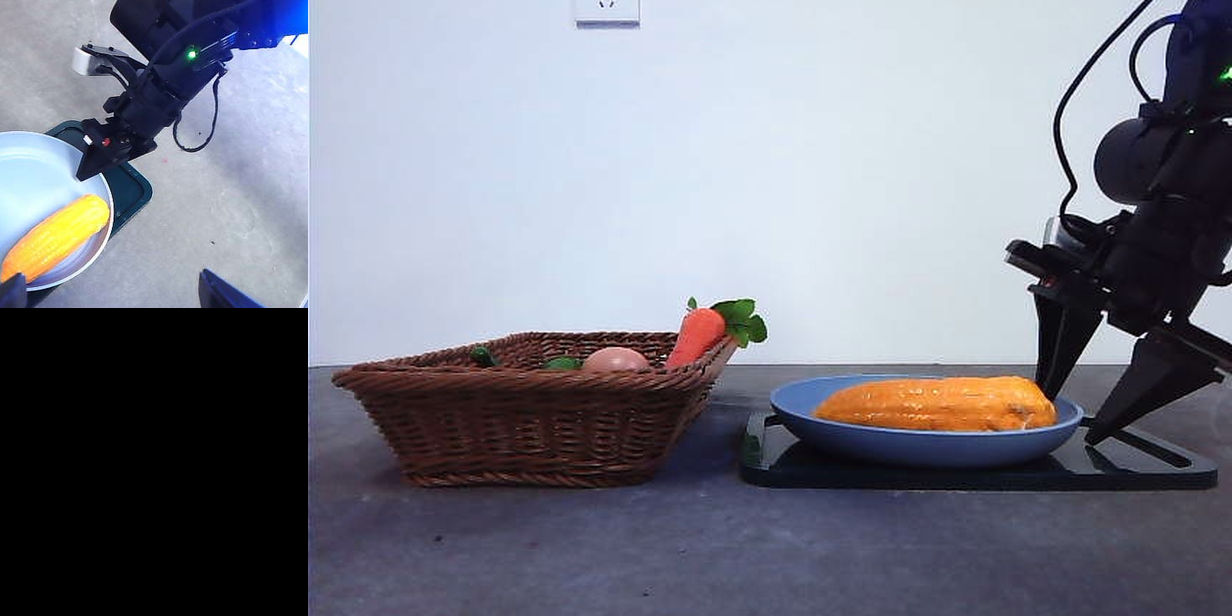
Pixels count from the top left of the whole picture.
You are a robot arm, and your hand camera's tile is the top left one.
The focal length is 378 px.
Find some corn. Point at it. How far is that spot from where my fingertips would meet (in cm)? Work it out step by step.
Where the fingertips would meet: pixel (116, 281), depth ≈ 12.3 cm
Corn: pixel (56, 238), depth ≈ 39.7 cm
Forward = object depth − fingertip depth = 39.7 − 12.3 = 27.4 cm
Right of the fingertips ≈ -6.1 cm
Down from the fingertips ≈ 2.0 cm
Straight-line distance = √(forward² + right² + down²) = √(27.4² + (-6.1)² + 2.0²) = 28.1 cm
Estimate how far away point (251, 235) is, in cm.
51.9
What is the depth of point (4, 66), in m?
0.579
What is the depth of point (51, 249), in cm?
39.1
